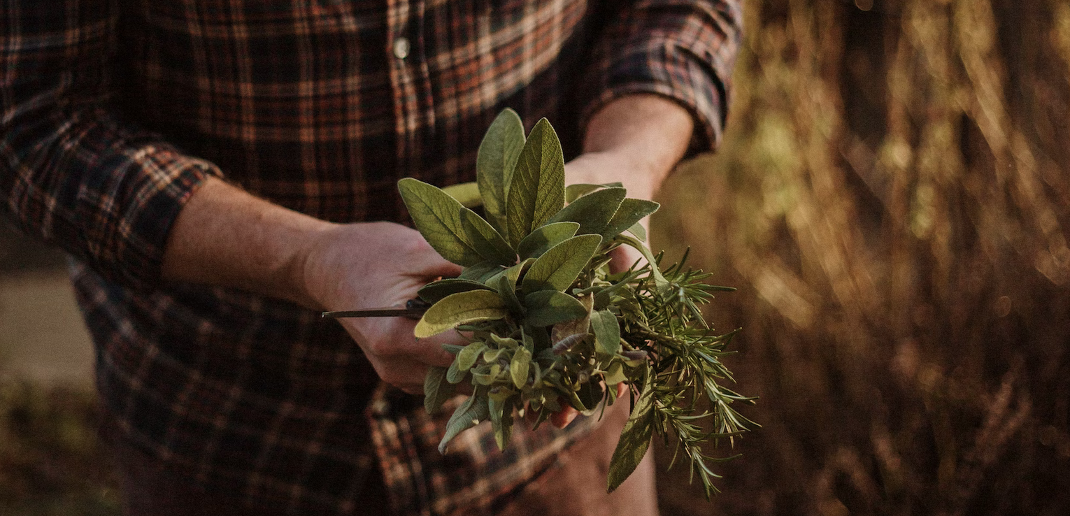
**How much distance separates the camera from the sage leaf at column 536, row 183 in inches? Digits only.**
23.8

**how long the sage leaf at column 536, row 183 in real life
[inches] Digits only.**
3.1

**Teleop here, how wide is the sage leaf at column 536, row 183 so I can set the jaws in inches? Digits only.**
1.3

